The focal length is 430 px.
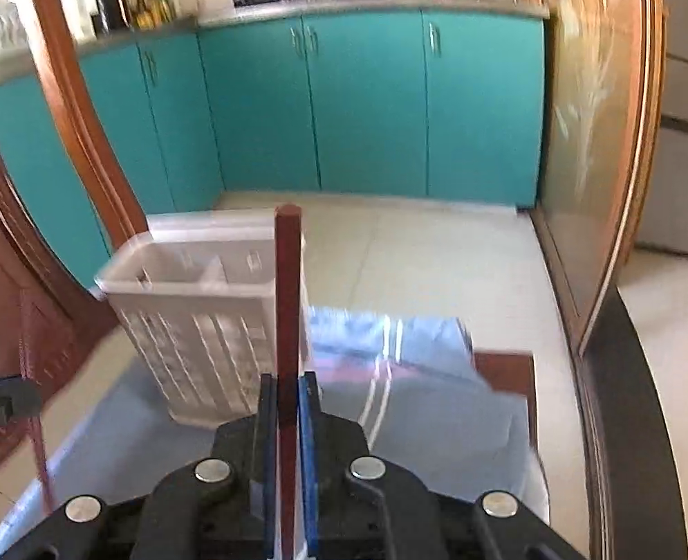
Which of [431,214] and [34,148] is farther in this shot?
[431,214]

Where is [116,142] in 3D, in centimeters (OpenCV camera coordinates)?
(-66.4, -41.4, 108.6)

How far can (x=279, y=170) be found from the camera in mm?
1675

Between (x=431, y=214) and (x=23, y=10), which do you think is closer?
(x=23, y=10)

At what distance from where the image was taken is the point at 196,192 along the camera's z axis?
1.553 metres

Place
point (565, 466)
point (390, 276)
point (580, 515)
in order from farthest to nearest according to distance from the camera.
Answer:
point (390, 276) > point (565, 466) > point (580, 515)

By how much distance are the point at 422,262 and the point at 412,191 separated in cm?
39.6

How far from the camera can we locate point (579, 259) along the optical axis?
39.66 inches

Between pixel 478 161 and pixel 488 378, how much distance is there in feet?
4.208

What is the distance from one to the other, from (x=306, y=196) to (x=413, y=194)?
44.1 centimetres

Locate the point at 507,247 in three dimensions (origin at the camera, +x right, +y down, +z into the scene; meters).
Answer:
(0.565, -0.110, 1.391)

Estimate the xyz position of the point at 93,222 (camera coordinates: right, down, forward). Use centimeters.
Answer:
(-70.9, -16.6, 105.3)

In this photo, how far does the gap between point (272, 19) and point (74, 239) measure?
3.349 feet

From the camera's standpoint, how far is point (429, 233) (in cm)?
148.7

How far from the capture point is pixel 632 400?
2.662 ft

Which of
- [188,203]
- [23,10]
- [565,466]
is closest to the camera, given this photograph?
[23,10]

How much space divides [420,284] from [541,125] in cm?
75.2

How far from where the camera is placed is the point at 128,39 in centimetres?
103.7

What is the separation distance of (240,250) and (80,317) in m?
0.170

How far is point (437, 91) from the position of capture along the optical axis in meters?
1.368

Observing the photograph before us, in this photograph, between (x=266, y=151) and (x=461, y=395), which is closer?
(x=461, y=395)

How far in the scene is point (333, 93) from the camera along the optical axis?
1.451m

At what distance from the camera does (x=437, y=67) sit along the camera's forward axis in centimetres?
131.8
